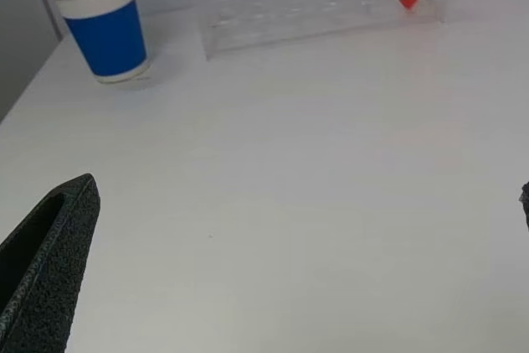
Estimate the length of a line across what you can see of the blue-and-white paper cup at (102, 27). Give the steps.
Actual span ≈ 6.5 cm
Edges: (73, 34), (139, 19)
Span in pixels = √((139 − 73)² + (34 − 19)²) = 68 px
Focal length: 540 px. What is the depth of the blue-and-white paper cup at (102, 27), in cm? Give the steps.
Distance = focal length × actual span / span in pixels = 540 × 6.5 / 68 = 51.6 cm
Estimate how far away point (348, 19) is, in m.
0.553
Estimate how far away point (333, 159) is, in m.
0.382
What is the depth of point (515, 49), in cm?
46.5
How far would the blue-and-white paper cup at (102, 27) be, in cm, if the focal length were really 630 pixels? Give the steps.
Distance = focal length × actual span / span in pixels = 630 × 6.5 / 68 = 60.2 cm
